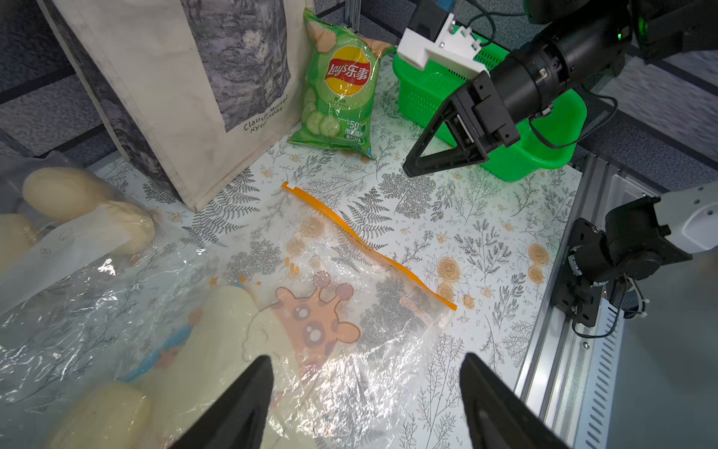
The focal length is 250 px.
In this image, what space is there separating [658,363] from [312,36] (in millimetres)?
749

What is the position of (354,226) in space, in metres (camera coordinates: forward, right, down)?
(0.433, -0.014, 0.006)

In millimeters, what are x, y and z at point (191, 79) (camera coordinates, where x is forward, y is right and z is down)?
(301, -205, -160)

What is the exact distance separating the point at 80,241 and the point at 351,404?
374mm

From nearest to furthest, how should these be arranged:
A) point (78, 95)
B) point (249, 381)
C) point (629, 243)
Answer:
point (249, 381)
point (629, 243)
point (78, 95)

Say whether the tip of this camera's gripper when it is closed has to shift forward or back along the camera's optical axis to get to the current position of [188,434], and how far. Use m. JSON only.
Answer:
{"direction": "back", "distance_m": 0.034}

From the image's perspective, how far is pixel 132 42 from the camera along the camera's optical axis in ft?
0.818

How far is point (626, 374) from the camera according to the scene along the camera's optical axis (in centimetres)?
38.6

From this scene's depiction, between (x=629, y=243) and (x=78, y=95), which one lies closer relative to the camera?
(x=629, y=243)

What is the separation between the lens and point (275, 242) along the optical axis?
1.316 feet

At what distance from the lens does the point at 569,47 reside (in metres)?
0.206

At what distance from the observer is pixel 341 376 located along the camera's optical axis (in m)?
0.334

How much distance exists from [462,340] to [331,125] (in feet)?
1.274

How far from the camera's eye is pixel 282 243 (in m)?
0.403

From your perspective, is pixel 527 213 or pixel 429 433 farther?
pixel 527 213

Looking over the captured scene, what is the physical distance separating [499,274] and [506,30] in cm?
50.3

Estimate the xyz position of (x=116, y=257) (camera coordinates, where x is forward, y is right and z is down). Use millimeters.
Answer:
(359, -351, 46)

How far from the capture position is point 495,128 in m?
0.221

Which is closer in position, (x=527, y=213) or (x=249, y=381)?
(x=249, y=381)

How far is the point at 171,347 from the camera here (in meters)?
0.322

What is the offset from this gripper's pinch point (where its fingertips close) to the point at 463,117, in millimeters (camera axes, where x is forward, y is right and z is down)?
(133, 91, -140)

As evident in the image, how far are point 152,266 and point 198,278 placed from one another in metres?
0.068

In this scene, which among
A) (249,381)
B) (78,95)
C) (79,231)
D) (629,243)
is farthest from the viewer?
(78,95)

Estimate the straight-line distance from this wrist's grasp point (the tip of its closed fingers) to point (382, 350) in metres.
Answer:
0.286

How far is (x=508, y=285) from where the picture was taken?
16.70 inches

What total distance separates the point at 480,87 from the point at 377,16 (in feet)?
2.170

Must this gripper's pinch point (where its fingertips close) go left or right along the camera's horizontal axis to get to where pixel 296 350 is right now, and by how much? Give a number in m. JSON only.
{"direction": "left", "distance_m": 0.089}
